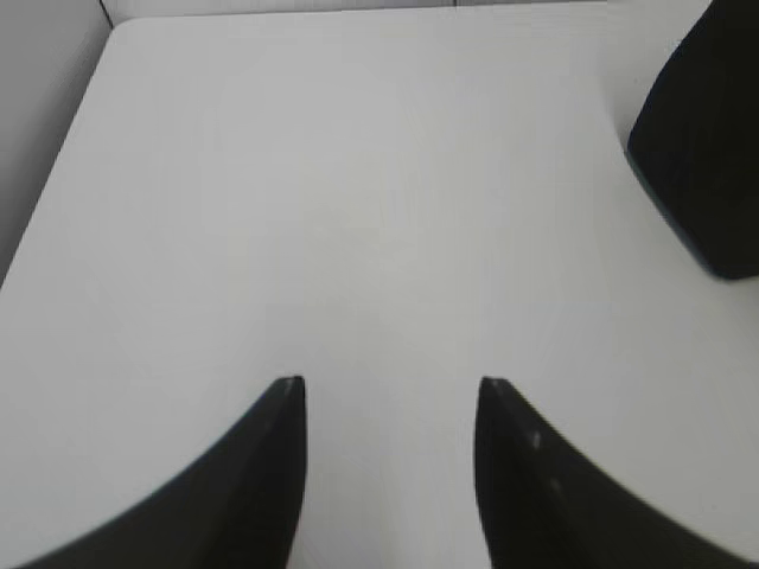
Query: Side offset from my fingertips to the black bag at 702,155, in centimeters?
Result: It comes to 19.6 centimeters to the right.
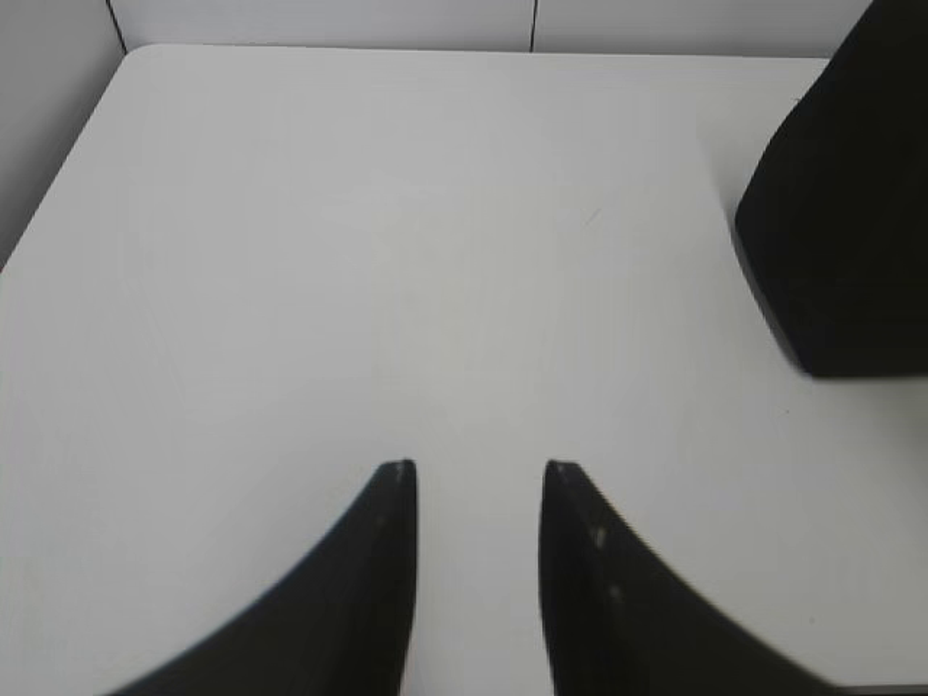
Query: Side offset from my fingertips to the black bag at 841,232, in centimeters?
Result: It comes to 18.9 centimeters to the right.
